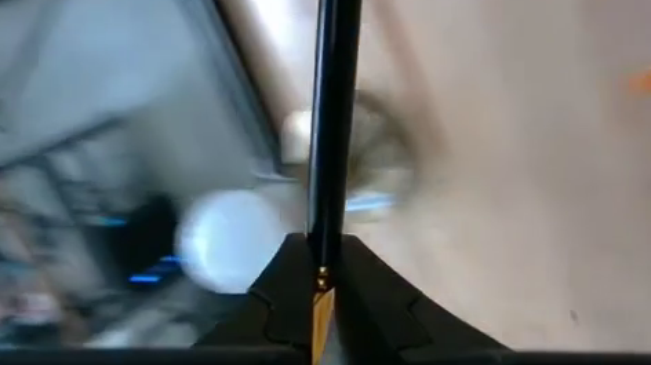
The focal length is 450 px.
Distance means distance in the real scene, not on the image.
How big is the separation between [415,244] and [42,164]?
294.0 cm

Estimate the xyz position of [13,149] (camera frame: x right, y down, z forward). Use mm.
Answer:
(-1987, -213, 2648)

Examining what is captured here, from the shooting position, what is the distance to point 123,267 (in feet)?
8.367

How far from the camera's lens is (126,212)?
267.7cm

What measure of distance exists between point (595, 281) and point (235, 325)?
0.862 feet

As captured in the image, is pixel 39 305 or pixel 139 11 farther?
pixel 39 305

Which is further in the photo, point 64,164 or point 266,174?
point 64,164

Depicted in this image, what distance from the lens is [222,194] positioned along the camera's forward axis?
0.254m

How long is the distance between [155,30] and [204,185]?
0.807 meters

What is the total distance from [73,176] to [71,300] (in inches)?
30.95

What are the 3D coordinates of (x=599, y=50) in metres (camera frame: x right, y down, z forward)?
(0.122, -0.060, 0.212)

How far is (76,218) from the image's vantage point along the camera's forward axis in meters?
2.683

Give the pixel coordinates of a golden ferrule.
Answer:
[322, 283]

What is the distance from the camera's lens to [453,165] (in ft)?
0.954

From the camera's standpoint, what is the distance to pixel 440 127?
284mm

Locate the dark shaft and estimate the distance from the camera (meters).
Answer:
(334, 87), 0.084 meters

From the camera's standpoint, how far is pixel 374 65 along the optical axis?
0.963 feet

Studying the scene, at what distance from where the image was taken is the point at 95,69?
2581mm

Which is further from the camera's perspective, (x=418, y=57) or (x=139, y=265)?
(x=139, y=265)
